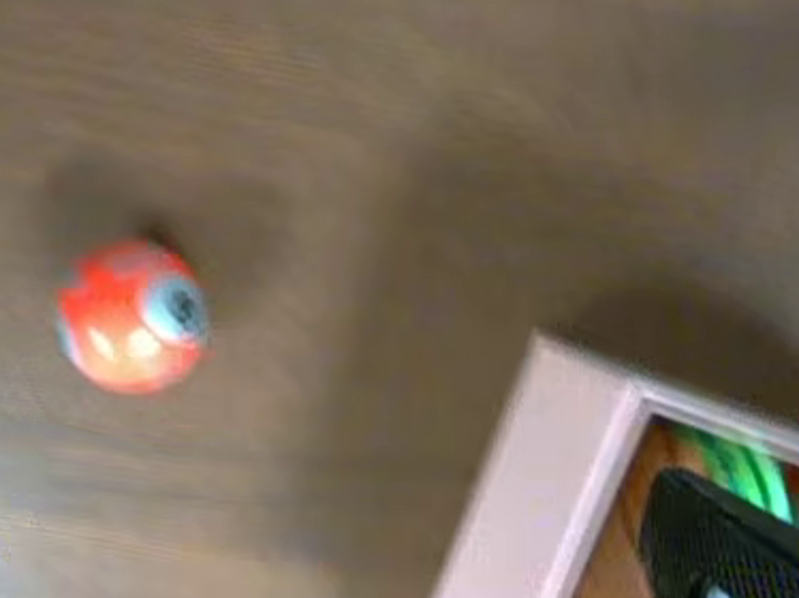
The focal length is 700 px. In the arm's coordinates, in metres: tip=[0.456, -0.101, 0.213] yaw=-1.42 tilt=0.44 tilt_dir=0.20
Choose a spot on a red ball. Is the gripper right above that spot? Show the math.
Red ball: pixel (135, 317)
Where the gripper would land: (330, 329)
Gap right in the picture ~ -0.073 m
Gap up in the picture ~ 0.009 m
Picture right, in the arm's axes = (cos(yaw), sin(yaw)) = (cos(-1.42), sin(-1.42)) = (0.150, -0.989)
Picture up, in the arm's axes = (-sin(yaw), cos(yaw)) = (0.989, 0.150)
Move = gap right * picture right + gap up * picture up = -0.073 * (0.150, -0.989) + 0.009 * (0.989, 0.150) = (-0.002, 0.074) m
New position = tip + move = (0.456, -0.101) + (-0.002, 0.074) = (0.454, -0.027) m
Length of the move = sqrt((-0.002)**2 + 0.074**2) = 0.074 m
Lined up (within 0.02 m)? 0.074 >= 0.02, so no
